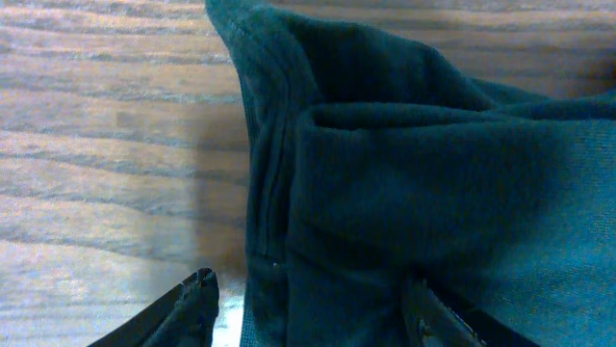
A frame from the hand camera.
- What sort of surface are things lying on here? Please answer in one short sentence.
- It is a wooden surface with visible grain.
- Where along the depth axis is pixel (248, 226), counting from the camera in mm?
- 100 mm
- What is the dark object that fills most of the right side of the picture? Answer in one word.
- Cloth
- How far is it from the clothes at (433, 183) over to pixel (202, 134) in mm?
- 73 mm
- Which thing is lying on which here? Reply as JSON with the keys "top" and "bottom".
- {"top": "dark teal cloth", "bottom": "wooden surface"}
- Quick one: depth of the clothes at (433, 183) in mm?
- 92 mm
